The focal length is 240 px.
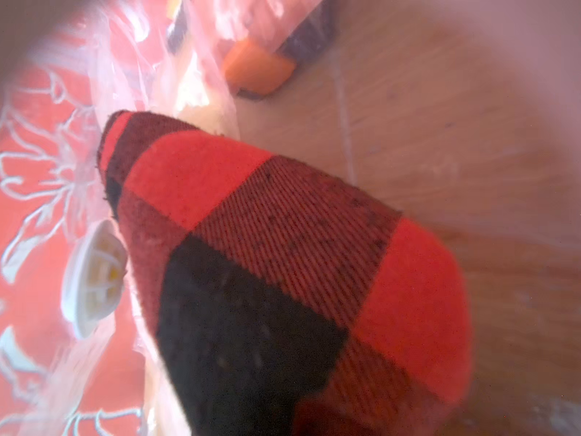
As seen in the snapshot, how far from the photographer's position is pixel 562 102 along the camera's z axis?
7.6 cm

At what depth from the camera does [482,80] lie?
3.53 inches

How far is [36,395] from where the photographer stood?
1.465ft

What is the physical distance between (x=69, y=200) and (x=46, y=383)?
34.1cm

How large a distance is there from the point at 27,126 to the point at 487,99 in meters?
0.711

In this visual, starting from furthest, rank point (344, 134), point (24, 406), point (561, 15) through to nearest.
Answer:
1. point (24, 406)
2. point (344, 134)
3. point (561, 15)

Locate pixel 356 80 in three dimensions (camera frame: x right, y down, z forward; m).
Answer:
(0.034, -0.068, 0.130)

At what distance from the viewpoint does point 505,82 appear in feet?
0.279

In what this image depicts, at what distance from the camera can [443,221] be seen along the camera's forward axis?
9.9cm

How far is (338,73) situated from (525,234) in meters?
0.109

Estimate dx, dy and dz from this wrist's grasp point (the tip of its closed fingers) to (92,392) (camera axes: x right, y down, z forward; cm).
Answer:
(-41.8, 29.8, 40.3)

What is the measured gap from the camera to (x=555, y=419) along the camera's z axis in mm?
77

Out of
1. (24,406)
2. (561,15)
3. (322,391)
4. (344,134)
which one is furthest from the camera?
(24,406)

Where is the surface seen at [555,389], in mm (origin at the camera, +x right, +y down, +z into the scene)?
(77, 47, 77)

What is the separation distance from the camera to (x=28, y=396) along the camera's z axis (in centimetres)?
43.9

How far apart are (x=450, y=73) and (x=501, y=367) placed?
0.099 m

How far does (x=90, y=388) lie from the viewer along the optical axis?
498 mm

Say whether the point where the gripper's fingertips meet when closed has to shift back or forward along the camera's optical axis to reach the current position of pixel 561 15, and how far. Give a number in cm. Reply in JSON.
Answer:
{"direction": "back", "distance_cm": 2.0}

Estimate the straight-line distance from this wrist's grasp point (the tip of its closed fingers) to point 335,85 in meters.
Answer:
0.131

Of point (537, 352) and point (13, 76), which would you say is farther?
point (13, 76)

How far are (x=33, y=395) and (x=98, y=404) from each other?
115mm

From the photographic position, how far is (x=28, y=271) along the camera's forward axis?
0.447 m

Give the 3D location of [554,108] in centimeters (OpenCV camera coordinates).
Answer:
(7.8, -3.0, 7.7)

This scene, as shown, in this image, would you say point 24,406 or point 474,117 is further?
point 24,406

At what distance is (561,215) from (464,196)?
0.024m

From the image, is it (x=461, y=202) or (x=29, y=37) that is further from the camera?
(x=29, y=37)

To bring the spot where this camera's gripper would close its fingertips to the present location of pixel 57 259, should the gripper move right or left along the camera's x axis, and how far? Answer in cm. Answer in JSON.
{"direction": "left", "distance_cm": 47.5}
